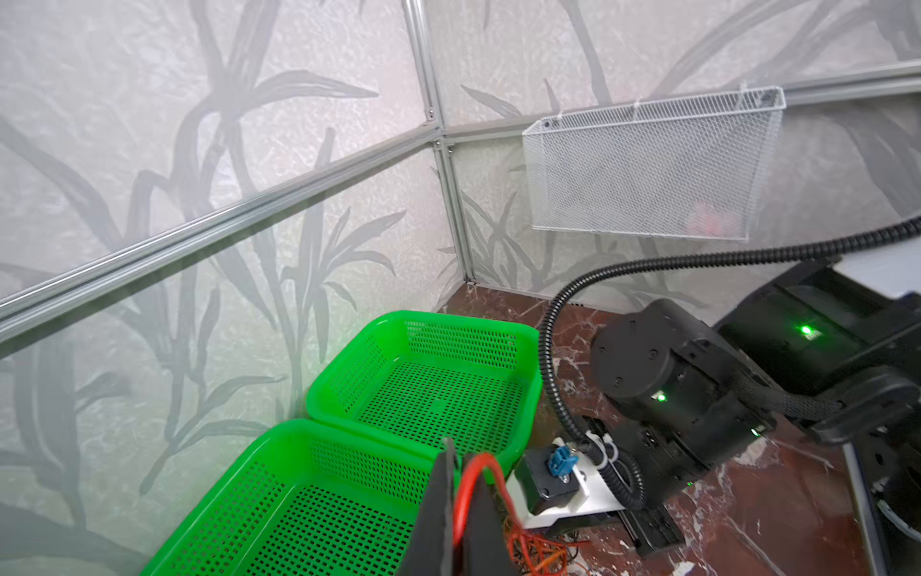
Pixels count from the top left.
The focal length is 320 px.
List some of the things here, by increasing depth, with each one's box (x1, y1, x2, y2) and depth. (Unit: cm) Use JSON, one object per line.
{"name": "white wire mesh basket", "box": [523, 87, 786, 240], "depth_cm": 48.8}
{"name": "green plastic basket", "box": [142, 420, 437, 576], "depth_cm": 50.4}
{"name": "green plastic basket", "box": [306, 311, 541, 475], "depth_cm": 65.3}

